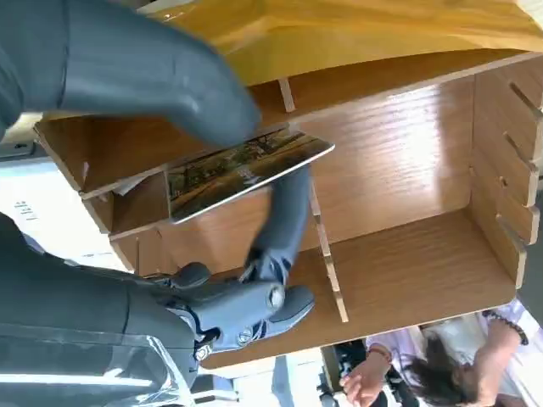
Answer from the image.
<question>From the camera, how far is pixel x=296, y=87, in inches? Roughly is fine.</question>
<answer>6in</answer>
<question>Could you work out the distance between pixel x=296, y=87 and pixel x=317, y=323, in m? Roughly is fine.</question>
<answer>0.15m</answer>
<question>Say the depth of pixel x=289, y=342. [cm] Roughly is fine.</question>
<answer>24cm</answer>
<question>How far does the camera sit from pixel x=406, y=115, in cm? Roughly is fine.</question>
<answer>20cm</answer>
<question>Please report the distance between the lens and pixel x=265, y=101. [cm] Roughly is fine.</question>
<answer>16cm</answer>
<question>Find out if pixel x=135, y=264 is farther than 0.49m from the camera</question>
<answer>no</answer>
